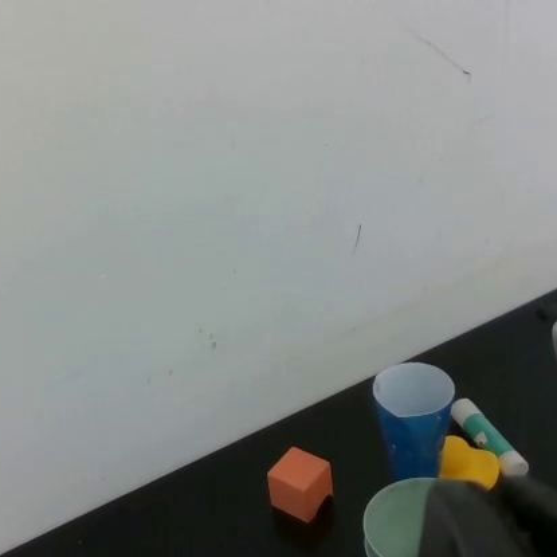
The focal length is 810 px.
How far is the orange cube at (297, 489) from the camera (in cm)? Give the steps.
Real size ≈ 5.1 cm
Edges: (286, 512), (314, 456)
Size in the image = sqrt((314 - 286)^2 + (512 - 456)^2) = 63 px
Depth = focal length * real size / size in the image = 810 * 5.1 / 63 = 65.6 cm
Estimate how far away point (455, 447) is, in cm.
64.8
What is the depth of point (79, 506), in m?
0.707
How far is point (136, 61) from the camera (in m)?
0.547
